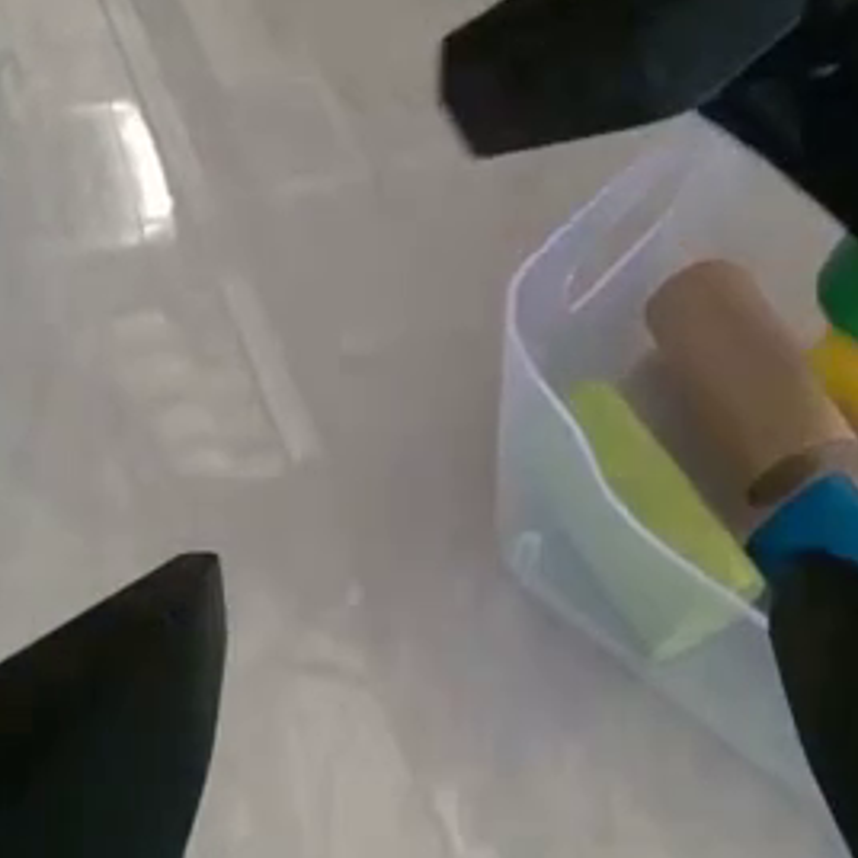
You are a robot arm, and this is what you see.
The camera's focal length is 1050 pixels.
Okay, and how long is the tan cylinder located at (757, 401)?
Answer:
Approx. 6.5 centimeters
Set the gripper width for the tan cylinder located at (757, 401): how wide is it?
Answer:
Approx. 3.0 centimeters
